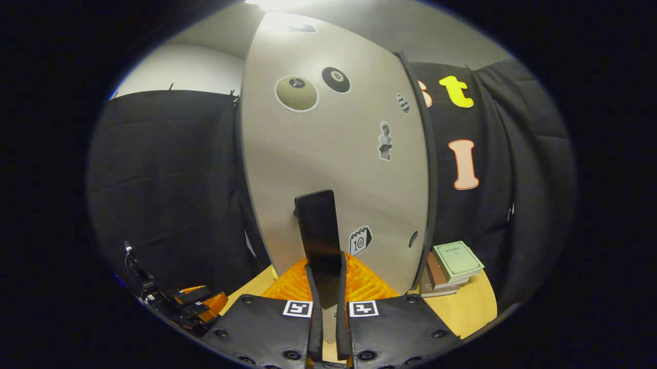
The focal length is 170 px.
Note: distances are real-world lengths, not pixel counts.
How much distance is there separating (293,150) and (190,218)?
3.050 ft

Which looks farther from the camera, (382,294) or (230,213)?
(230,213)

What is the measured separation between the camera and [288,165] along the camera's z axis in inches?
5.09

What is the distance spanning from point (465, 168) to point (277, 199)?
2.951 feet

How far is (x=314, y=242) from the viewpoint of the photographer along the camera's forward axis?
0.380 ft

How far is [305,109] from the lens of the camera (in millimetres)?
134

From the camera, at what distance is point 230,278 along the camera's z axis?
75.3cm

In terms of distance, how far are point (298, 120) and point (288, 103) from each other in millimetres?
21

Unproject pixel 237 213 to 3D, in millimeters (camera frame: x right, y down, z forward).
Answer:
(-529, 163, 827)

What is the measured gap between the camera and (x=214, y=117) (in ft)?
2.332

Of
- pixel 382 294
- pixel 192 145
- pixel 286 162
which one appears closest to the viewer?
pixel 382 294

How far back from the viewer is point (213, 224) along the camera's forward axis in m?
0.731

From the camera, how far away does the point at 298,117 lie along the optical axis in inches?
5.19

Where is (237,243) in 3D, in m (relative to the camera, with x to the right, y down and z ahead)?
(-0.547, 0.373, 0.814)

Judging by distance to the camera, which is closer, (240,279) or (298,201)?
(298,201)

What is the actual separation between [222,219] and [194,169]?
0.361m

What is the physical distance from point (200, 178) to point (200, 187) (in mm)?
57

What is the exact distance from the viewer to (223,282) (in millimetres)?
717

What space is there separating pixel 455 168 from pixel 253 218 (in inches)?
44.66

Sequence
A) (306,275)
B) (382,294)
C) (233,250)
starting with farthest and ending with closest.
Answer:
(233,250) > (306,275) > (382,294)

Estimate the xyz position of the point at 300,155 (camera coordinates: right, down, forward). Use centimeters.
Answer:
(-2.5, -3.2, 13.6)

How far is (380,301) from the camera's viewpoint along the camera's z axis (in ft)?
0.208

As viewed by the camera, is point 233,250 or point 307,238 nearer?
point 307,238
